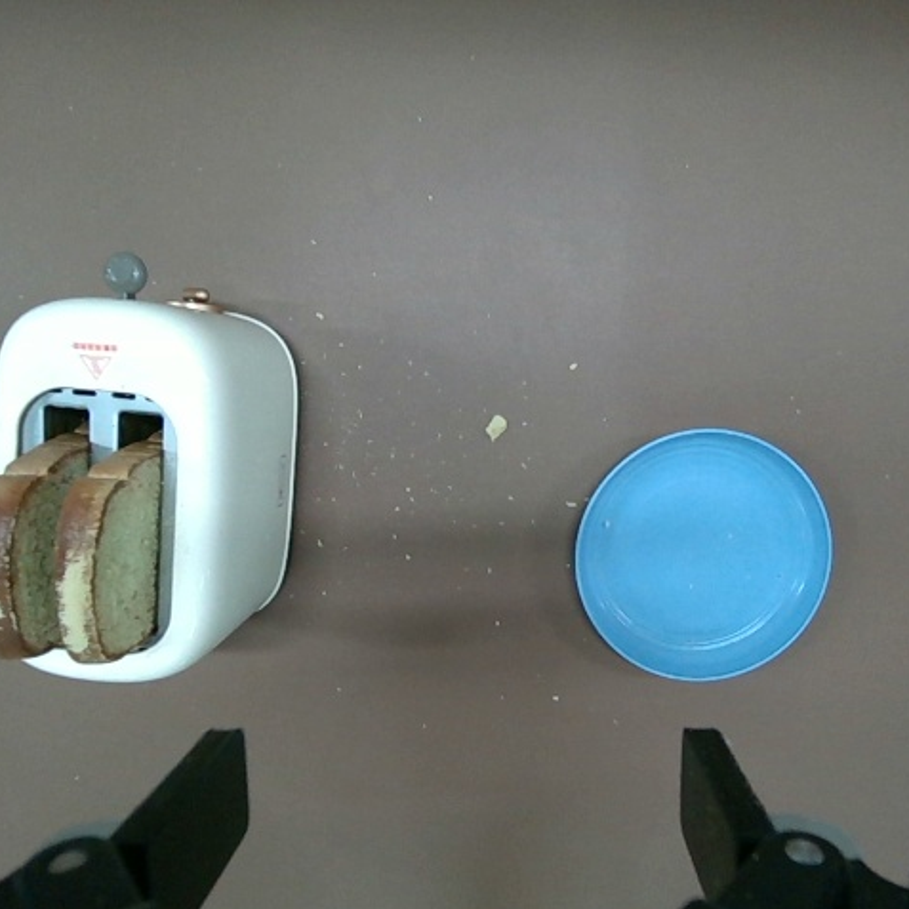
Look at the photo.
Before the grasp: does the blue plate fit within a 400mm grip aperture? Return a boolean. True
